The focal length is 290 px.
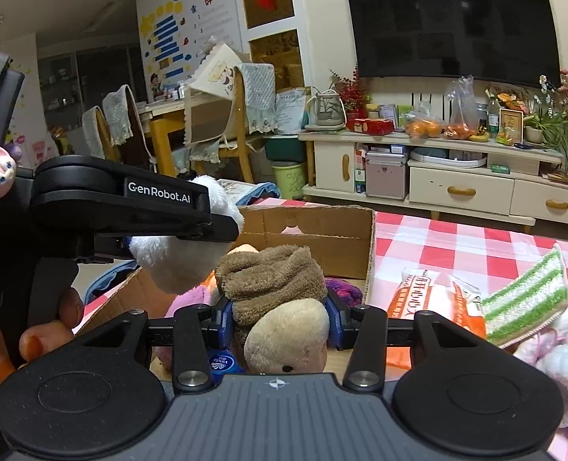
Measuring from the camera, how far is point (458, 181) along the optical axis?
3.682 ft

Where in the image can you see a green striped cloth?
(529, 300)

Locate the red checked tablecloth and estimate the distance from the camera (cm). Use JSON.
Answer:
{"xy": [474, 245], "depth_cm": 38.5}

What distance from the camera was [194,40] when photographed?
6.276 ft

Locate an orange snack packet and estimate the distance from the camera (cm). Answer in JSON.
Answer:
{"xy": [422, 292], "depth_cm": 22.0}

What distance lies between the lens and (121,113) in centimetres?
135.3

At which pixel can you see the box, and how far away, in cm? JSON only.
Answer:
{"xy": [316, 225], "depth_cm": 34.3}

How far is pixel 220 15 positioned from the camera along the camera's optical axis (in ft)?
5.536

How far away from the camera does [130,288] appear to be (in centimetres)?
23.9

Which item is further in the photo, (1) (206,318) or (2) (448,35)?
(2) (448,35)

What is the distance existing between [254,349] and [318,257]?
263mm

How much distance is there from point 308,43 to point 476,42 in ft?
3.207

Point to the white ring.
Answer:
(174, 261)

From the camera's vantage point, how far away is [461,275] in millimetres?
332

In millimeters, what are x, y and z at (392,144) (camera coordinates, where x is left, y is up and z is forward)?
(-506, 396, 1260)

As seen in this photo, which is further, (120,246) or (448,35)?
(448,35)

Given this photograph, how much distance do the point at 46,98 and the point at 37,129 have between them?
665mm

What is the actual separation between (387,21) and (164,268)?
159.8cm

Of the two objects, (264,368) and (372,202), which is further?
(372,202)

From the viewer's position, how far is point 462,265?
13.72 inches

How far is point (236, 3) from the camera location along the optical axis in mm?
1567

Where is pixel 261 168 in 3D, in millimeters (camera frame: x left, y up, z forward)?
(154, 431, 2018)
